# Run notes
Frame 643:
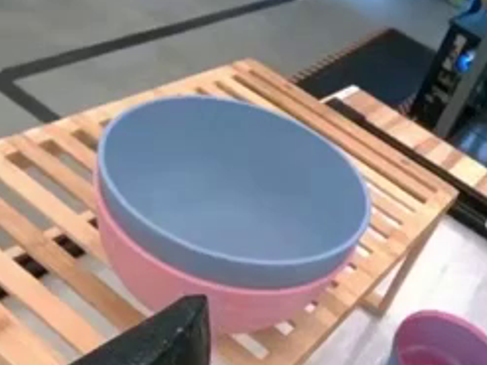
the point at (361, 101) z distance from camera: 1.07m
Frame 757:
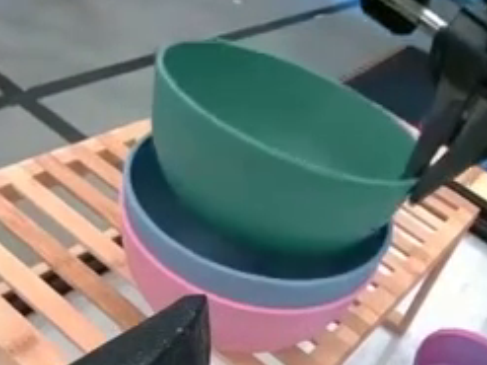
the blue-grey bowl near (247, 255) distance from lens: 0.32m
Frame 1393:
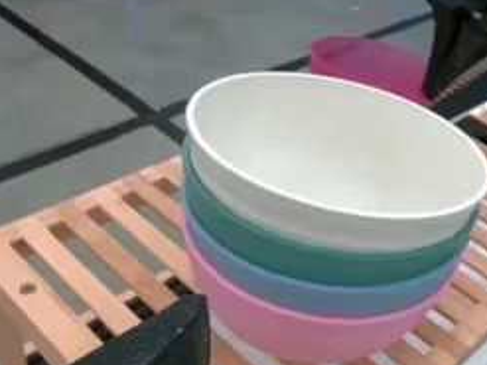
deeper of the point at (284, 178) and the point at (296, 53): The point at (296, 53)
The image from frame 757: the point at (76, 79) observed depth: 2.66m
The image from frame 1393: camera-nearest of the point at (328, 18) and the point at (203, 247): The point at (203, 247)
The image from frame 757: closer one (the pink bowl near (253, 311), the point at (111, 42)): The pink bowl near (253, 311)
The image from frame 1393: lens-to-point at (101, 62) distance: 2.87m
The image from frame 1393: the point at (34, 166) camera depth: 2.25m
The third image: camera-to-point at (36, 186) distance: 2.16m
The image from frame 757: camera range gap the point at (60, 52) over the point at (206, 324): 2.70m
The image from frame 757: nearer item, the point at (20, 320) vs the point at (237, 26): The point at (20, 320)
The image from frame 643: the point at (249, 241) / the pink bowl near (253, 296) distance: 0.07m
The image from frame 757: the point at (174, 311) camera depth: 0.10m
